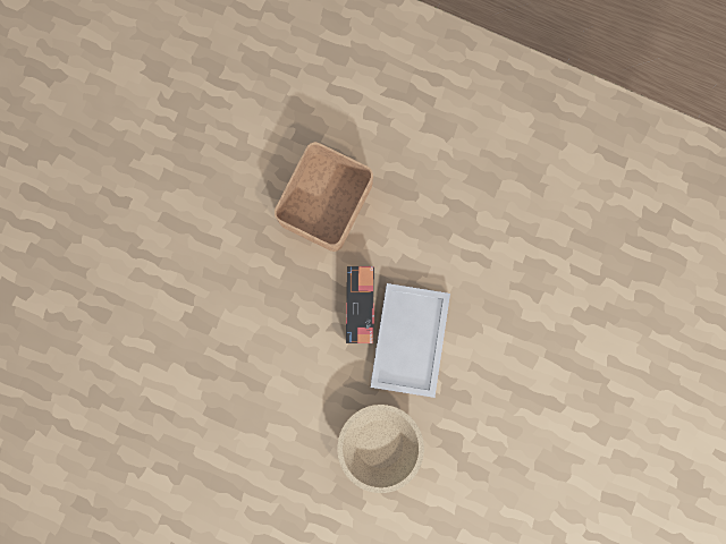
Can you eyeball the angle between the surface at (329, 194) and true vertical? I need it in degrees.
about 90 degrees

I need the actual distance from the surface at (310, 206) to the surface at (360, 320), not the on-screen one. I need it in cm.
about 12.8 cm

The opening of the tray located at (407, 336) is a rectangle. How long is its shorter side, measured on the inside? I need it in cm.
about 5.1 cm

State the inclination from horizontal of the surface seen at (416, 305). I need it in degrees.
about 0 degrees

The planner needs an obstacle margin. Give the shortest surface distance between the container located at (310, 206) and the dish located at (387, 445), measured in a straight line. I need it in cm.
about 15.5 cm

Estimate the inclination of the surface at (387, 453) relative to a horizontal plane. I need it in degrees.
about 0 degrees

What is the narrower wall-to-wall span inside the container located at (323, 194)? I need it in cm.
about 6.7 cm

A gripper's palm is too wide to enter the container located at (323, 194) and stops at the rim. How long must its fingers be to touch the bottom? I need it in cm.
about 3.7 cm

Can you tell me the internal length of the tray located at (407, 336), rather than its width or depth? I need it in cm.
about 9.1 cm

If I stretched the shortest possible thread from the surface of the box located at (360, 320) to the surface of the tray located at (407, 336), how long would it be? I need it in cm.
about 0.4 cm

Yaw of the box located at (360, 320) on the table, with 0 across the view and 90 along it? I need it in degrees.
about 89 degrees

